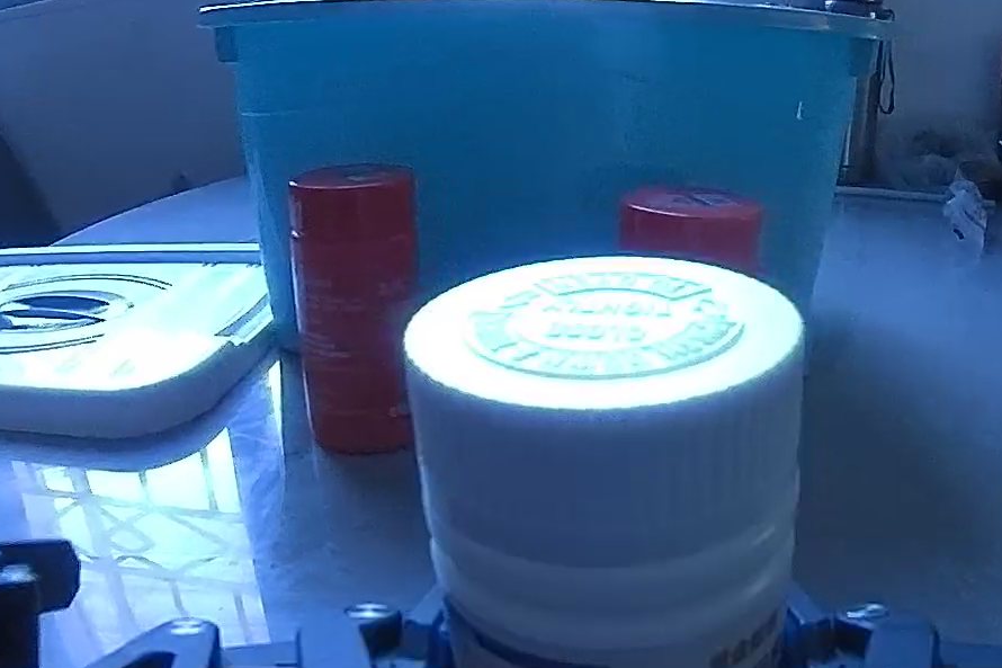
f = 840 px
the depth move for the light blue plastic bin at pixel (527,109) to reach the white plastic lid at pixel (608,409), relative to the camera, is closer
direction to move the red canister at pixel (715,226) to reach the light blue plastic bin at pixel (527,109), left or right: left
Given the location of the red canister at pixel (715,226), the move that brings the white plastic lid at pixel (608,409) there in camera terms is 0.03 m right, 0.05 m up and 0.18 m forward.
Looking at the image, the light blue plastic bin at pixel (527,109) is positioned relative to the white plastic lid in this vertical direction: up.
